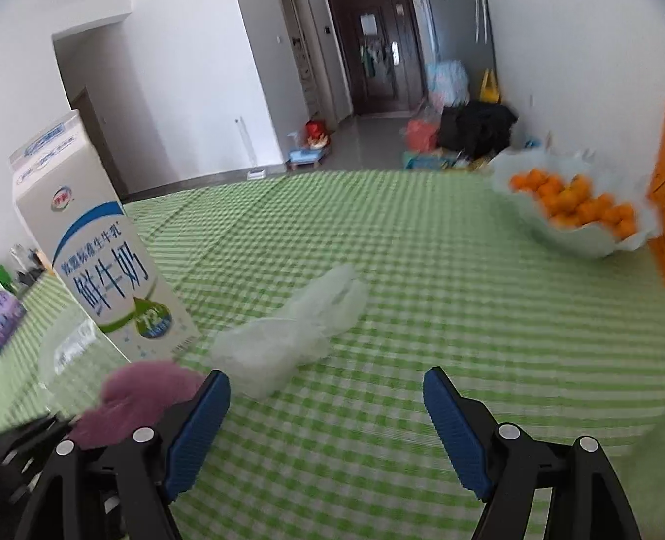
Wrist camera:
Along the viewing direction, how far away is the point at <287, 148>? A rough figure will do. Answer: Somewhere near 9 ft.
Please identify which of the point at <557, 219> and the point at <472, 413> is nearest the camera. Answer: I'd say the point at <472, 413>.
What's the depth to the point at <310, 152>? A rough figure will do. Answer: Close to 9 ft.
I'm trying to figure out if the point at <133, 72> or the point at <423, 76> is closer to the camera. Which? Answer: Looks like the point at <133, 72>.
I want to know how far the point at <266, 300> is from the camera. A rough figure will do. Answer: 1 ft or so.
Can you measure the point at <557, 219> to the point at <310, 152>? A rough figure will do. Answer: About 9 ft apart.
